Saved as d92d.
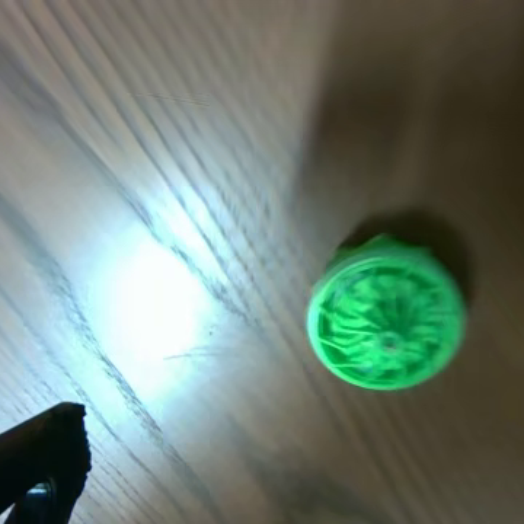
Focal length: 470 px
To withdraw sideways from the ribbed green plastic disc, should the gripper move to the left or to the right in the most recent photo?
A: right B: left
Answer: B
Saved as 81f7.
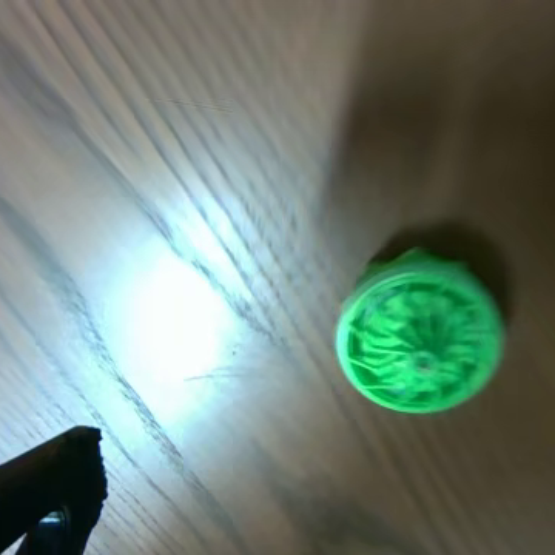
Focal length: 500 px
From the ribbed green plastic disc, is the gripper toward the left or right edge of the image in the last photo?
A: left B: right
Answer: A
